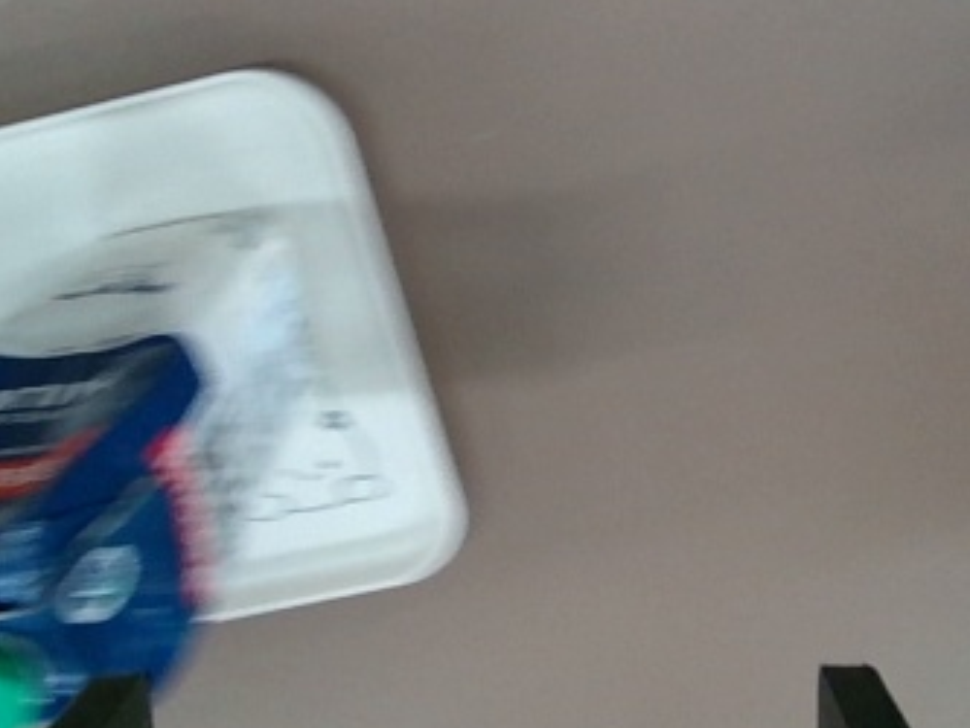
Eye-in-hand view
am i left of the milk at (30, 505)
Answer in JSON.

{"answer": false}

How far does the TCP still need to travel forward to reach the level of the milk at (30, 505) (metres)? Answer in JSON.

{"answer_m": 0.080}

